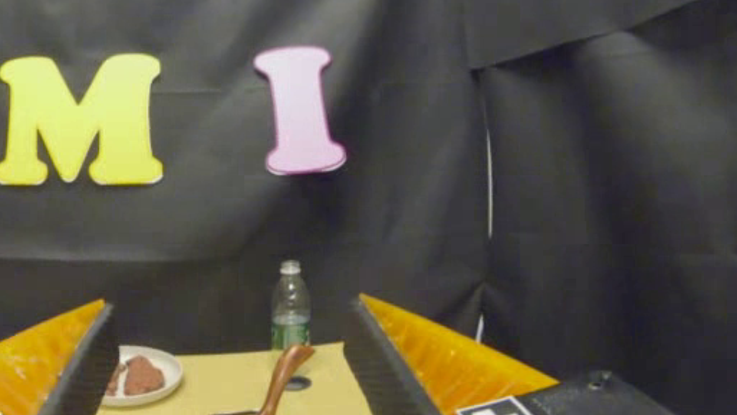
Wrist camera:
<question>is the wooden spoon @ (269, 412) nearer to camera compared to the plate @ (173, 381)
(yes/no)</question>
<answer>yes</answer>
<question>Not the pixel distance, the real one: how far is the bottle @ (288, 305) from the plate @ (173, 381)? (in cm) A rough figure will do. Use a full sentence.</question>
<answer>The straight-line distance between the bottle @ (288, 305) and the plate @ (173, 381) is 23 cm.</answer>
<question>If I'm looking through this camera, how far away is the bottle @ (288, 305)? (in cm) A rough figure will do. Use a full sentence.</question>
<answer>The distance from the camera to the bottle @ (288, 305) is 73 cm.</answer>
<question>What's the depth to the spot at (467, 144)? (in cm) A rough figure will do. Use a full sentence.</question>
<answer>The depth of the spot at (467, 144) is 111 cm.</answer>
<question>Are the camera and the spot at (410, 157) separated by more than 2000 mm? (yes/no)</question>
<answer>no</answer>
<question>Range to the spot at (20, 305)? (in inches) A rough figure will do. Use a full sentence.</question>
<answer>The range from the camera to the spot at (20, 305) is 28 in.</answer>
